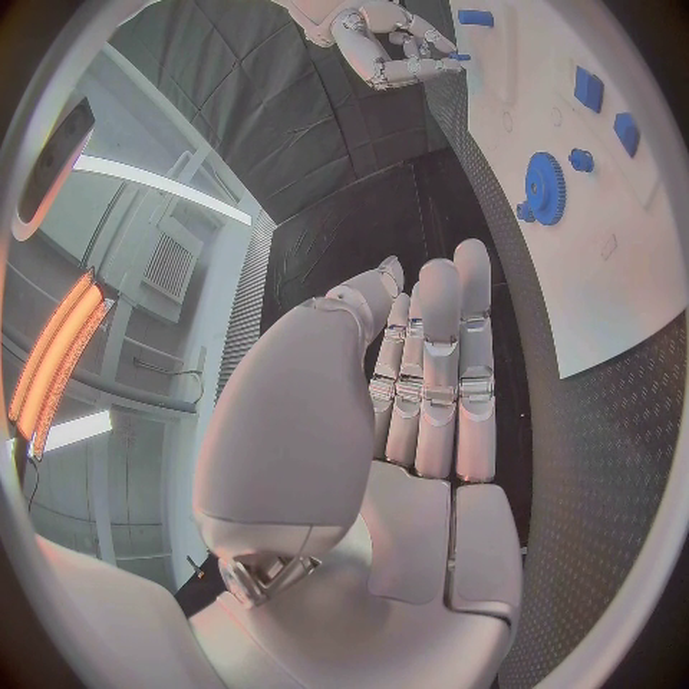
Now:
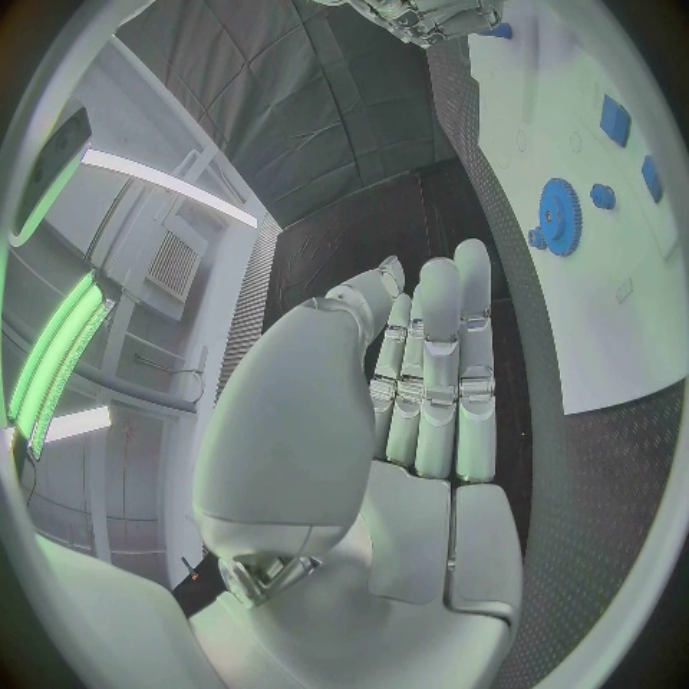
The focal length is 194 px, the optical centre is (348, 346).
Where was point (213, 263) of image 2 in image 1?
[208, 263]
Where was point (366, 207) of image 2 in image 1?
[360, 199]
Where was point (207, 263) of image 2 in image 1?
[203, 263]
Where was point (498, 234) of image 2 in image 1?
[490, 215]
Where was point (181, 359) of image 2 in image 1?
[180, 361]
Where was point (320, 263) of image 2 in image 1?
[316, 256]
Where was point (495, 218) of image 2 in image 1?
[487, 200]
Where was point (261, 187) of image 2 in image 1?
[255, 184]
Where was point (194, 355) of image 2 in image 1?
[193, 356]
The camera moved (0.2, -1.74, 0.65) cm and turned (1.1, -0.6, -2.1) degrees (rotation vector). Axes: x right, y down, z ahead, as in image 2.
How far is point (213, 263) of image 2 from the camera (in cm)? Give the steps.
Match in image 1: (208, 263)
Lens distortion: too large to triangulate
Depth: about 175.0 cm
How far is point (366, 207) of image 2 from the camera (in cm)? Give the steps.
Match in image 1: (360, 199)
Lens distortion: too large to triangulate
Depth: about 101.1 cm
